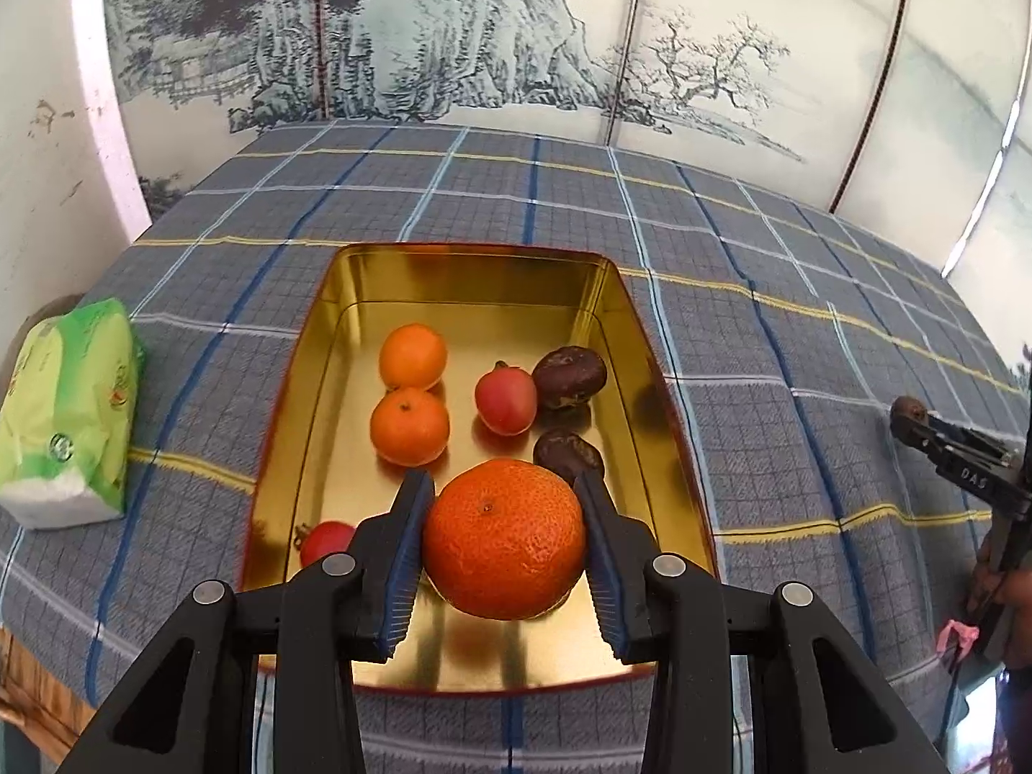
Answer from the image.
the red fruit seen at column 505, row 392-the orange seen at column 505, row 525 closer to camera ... The orange.
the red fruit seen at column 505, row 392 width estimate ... 0.033 m.
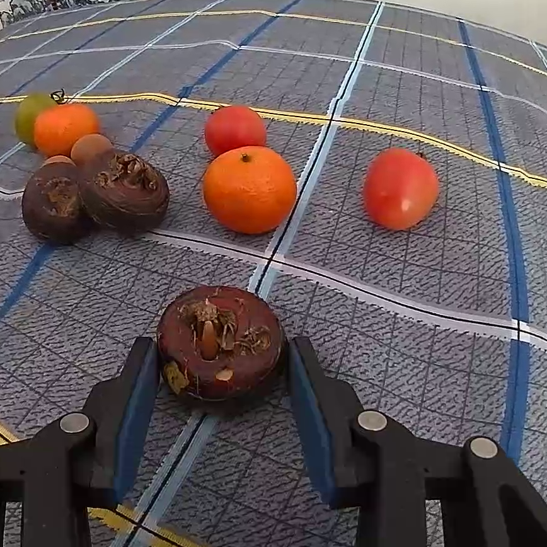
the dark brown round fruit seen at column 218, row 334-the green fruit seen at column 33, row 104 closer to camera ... The dark brown round fruit.
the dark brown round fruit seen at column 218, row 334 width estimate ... 0.037 m.
